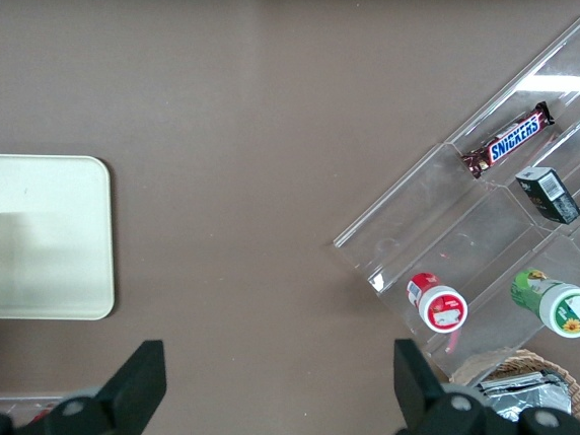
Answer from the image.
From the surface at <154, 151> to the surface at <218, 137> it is 10 cm.
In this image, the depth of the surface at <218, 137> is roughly 61 cm.
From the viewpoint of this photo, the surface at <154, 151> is 62 cm away.
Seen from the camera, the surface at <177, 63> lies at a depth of 60 cm.
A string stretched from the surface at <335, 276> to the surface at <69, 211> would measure 42 cm.
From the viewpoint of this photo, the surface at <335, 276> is 63 cm away.
